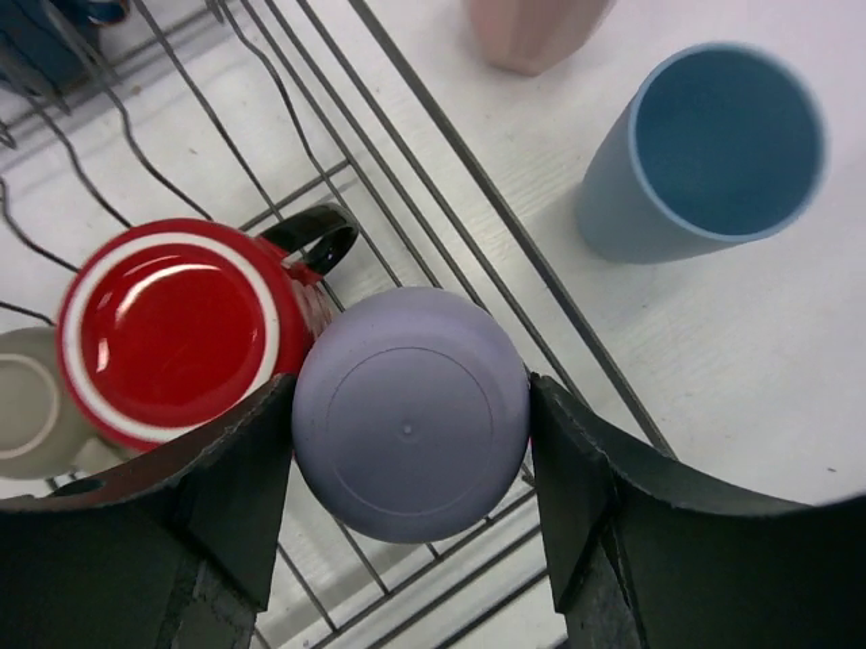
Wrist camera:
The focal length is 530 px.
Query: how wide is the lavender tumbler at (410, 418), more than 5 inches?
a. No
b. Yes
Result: a.
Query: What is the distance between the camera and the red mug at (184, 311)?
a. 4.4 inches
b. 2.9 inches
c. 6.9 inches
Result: c.
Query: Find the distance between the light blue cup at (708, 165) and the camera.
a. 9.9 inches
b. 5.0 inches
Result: a.
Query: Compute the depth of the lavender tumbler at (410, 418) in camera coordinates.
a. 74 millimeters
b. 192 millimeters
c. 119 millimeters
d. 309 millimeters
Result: c.
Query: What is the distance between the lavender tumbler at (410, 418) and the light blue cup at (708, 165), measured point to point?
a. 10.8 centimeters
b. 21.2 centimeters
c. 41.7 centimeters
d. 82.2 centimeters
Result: b.
